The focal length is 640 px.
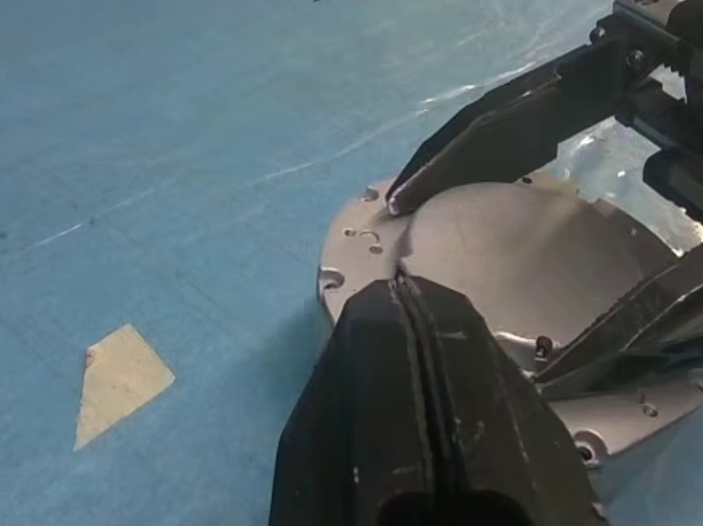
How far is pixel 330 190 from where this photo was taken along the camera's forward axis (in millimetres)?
235

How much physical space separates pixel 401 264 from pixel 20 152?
16.2 centimetres

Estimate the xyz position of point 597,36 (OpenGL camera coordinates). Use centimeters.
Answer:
(6.4, 5.9, -16.4)

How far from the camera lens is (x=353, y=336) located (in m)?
0.08

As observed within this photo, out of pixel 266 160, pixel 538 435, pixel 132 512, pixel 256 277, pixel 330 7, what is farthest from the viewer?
pixel 330 7

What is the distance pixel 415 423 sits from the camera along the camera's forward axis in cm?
6.6

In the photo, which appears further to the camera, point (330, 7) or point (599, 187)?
point (330, 7)

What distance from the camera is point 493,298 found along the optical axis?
0.13 meters

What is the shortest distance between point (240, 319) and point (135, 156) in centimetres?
8.9

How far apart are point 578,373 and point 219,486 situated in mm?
85

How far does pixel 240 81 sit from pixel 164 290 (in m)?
0.13

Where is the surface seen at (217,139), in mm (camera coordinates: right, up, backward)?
(-53, 49, -249)

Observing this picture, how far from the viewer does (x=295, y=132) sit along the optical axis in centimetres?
26.0

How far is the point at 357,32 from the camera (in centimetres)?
34.2

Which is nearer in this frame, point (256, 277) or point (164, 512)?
point (164, 512)

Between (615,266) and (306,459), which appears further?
(615,266)

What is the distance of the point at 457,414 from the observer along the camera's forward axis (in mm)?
66

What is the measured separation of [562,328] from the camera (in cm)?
13.0

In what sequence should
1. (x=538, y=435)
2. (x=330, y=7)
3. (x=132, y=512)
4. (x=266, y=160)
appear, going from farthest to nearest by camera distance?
(x=330, y=7) → (x=266, y=160) → (x=132, y=512) → (x=538, y=435)

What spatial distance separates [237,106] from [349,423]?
224 millimetres

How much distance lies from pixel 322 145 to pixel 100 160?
8.6 cm

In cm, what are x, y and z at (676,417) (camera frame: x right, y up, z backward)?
(6.2, -3.0, -12.3)

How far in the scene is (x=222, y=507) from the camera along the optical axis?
144 millimetres
